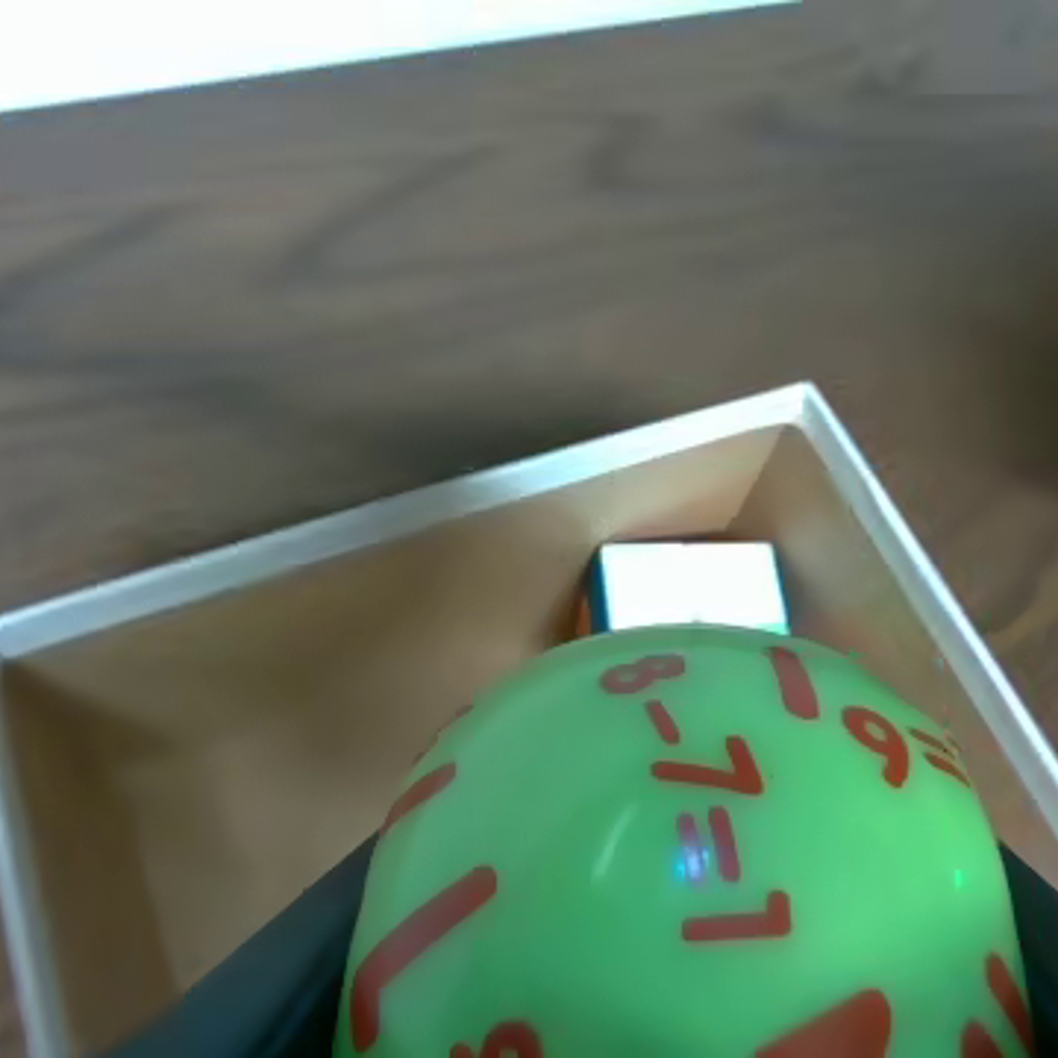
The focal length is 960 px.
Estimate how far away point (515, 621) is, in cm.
27.6
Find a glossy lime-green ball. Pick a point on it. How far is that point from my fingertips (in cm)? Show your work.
Where the fingertips would meet: pixel (662, 868), depth ≈ 9.5 cm
Glossy lime-green ball: pixel (692, 880), depth ≈ 6.4 cm
Ahead = object depth − fingertip depth = 6.4 − 9.5 = -3.1 cm
Right of the fingertips ≈ 0.2 cm
Down from the fingertips ≈ -1.0 cm
Distance = √(ahead² + right² + down²) = √((-3.1)² + 0.2² + (-1.0)²) = 3.3 cm
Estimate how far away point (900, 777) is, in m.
0.074
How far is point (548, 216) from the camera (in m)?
0.393
